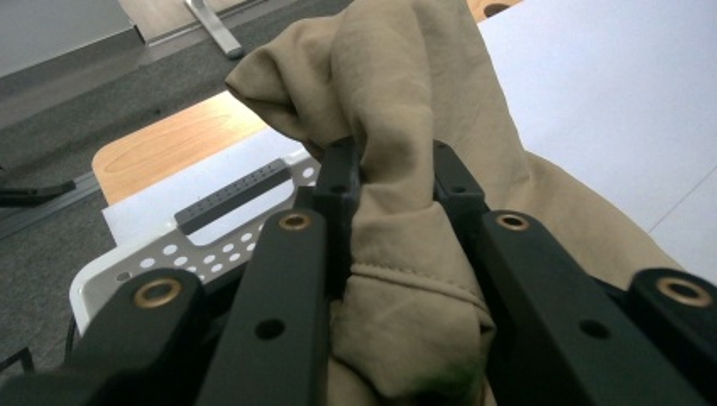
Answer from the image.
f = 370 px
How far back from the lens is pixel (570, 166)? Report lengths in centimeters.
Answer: about 35.3 cm
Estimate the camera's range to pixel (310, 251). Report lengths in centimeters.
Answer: about 6.9 cm
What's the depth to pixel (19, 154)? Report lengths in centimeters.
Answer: about 119.0 cm
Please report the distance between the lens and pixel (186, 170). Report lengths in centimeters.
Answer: about 34.4 cm
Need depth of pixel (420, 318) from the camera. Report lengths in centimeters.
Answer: about 6.8 cm
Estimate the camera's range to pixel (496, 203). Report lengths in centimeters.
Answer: about 14.6 cm
